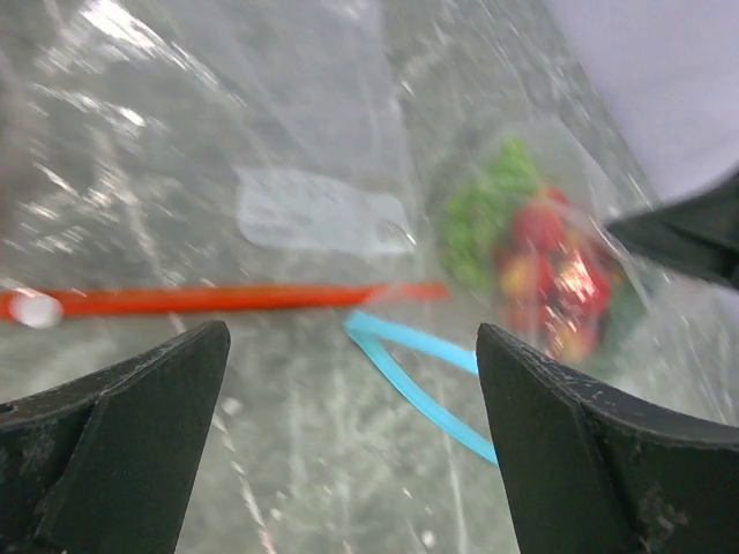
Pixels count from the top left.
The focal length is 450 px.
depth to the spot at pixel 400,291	0.321 m
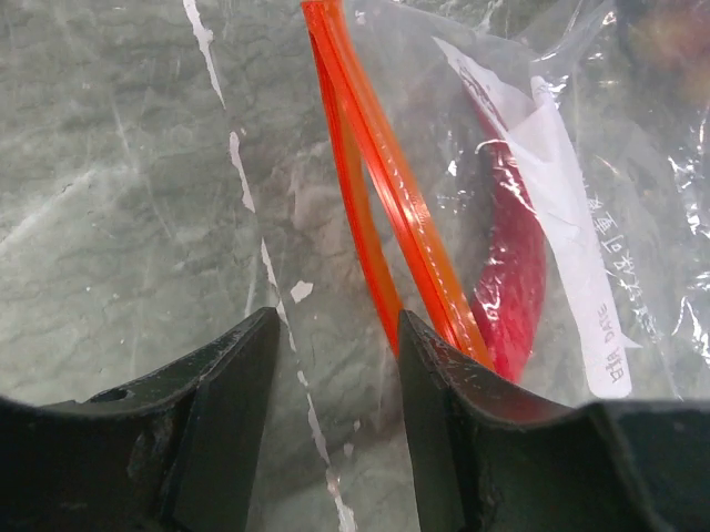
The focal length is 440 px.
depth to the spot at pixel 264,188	0.161 m
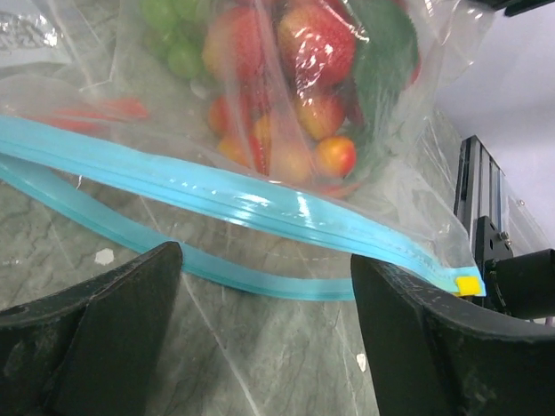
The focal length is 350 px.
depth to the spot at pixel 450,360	0.066 m
